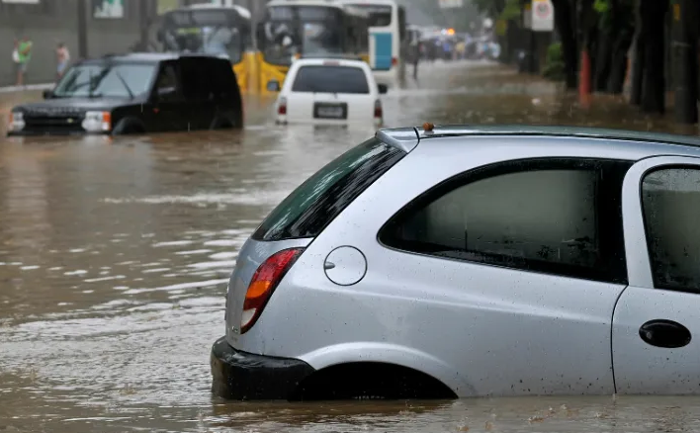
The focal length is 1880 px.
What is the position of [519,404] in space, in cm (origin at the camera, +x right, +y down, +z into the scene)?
(61, 67, 673)

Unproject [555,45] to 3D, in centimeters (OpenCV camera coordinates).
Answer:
(777, -646, 7116)

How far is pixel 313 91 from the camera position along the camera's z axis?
3295 centimetres

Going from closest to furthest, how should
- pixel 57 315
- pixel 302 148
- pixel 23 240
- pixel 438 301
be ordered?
pixel 438 301 → pixel 57 315 → pixel 23 240 → pixel 302 148

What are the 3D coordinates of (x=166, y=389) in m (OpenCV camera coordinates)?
(-0.84, 0.79, 8.69)

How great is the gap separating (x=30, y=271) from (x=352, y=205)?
24.2 ft

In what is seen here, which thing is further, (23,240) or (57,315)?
(23,240)

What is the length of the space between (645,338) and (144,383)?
10.0 ft

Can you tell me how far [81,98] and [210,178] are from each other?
734 centimetres

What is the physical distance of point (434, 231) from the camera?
676 centimetres

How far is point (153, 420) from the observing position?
7563 mm

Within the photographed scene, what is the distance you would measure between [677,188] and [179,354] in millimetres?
3856

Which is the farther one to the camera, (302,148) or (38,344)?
(302,148)

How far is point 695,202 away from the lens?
6.75 meters

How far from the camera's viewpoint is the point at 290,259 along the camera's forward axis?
6833 mm

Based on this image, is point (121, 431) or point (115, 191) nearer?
point (121, 431)

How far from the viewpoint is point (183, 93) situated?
102 feet

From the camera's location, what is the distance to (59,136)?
29322 mm

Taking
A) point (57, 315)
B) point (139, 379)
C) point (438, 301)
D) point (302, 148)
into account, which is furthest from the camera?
point (302, 148)

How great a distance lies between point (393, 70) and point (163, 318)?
213 ft

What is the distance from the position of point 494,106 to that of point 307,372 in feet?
132

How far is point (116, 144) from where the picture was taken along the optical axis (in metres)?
28.0

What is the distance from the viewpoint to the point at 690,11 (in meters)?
31.0
